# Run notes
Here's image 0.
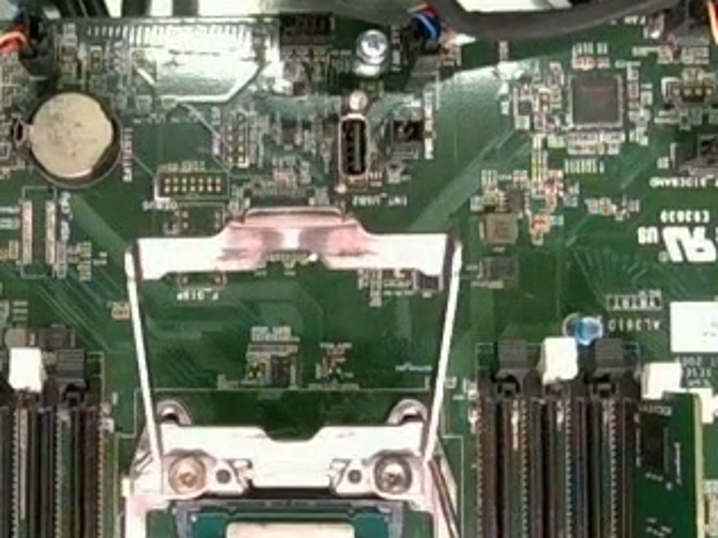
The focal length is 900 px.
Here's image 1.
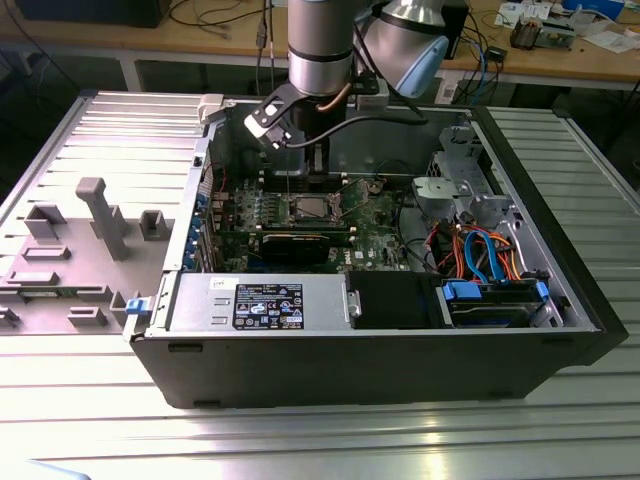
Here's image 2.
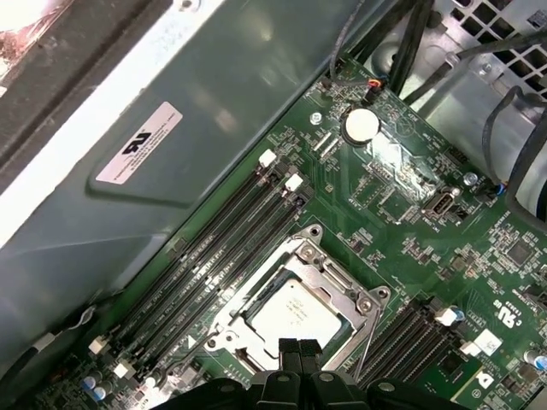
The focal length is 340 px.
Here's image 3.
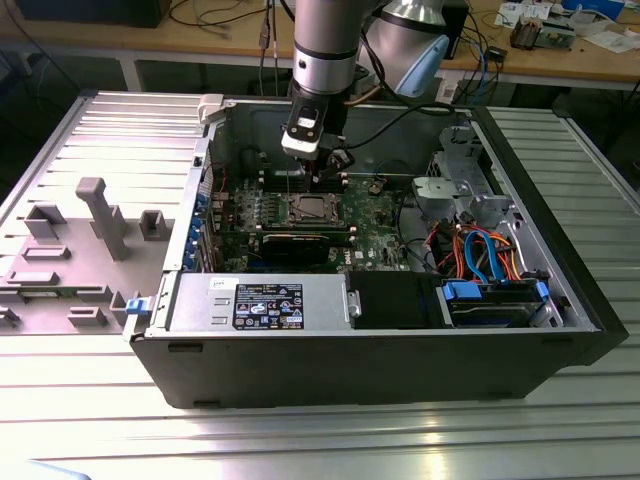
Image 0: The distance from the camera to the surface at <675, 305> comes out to 22 cm.
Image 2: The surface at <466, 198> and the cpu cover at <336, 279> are 9 cm apart.
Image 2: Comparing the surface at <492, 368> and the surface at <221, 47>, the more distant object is the surface at <492, 368>.
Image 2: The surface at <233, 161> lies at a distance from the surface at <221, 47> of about 11 cm.
